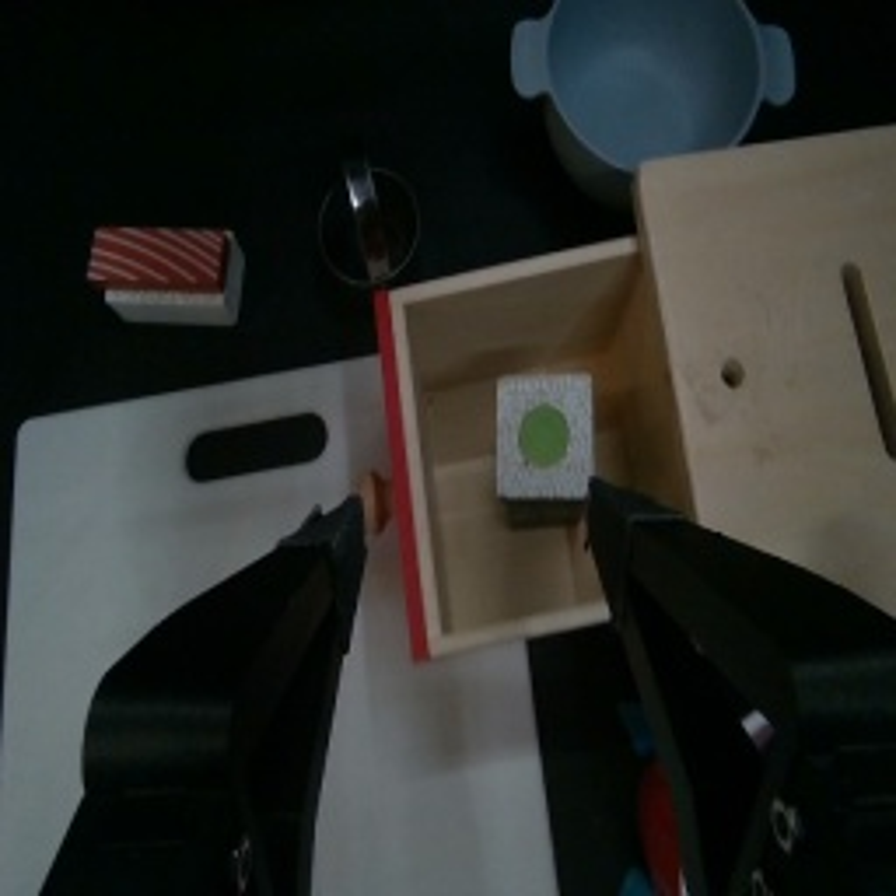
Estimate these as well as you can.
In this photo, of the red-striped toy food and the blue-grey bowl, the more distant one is the blue-grey bowl.
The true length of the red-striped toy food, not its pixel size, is 80 mm.
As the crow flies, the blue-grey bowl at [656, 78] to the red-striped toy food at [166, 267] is 308 mm.
